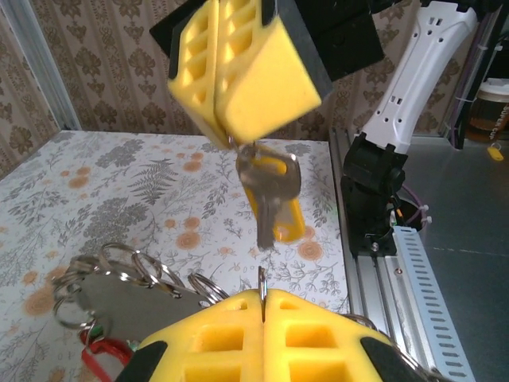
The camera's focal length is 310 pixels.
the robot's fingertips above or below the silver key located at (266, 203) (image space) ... below
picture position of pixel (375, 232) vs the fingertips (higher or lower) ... higher
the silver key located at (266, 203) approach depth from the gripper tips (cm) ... 3
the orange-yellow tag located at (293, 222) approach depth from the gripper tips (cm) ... 4
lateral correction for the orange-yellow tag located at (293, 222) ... right
